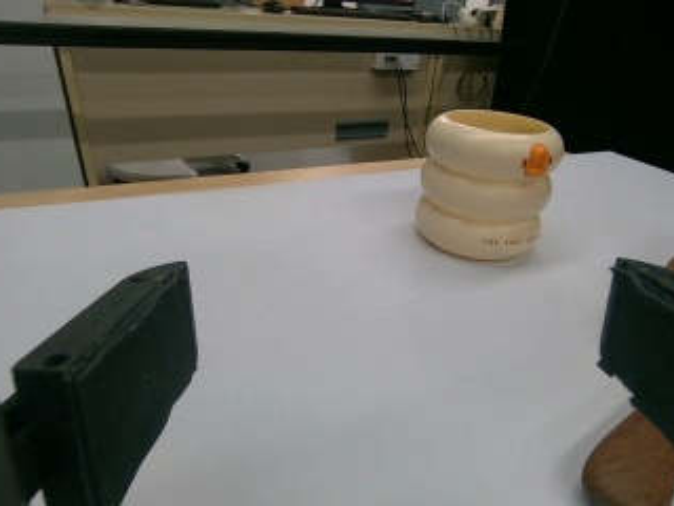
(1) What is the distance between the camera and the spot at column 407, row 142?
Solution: 68.6 inches
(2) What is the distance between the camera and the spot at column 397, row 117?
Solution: 66.0 inches
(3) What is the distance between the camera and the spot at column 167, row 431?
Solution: 8.1 inches
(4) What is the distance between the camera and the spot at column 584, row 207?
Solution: 18.5 inches
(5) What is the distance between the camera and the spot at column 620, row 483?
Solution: 6.7 inches
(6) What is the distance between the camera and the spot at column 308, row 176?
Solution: 21.8 inches
